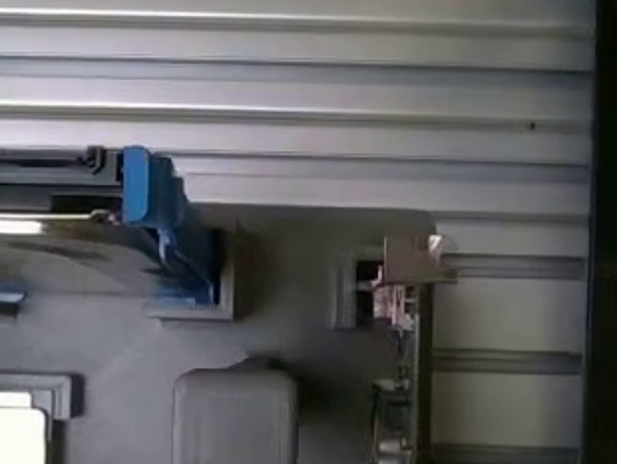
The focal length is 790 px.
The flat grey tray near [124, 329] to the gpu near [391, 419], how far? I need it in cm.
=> Approximately 12.6 centimeters.
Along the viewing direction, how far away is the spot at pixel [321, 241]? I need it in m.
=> Depth: 0.328 meters.
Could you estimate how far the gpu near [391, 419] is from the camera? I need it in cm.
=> The camera is 24.8 centimeters from the gpu near [391, 419].
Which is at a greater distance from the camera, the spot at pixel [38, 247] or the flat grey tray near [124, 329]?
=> The flat grey tray near [124, 329], it's more distant.
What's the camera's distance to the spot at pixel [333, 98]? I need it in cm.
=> Its depth is about 34.0 centimeters.
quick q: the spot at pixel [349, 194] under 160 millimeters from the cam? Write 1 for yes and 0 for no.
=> 0
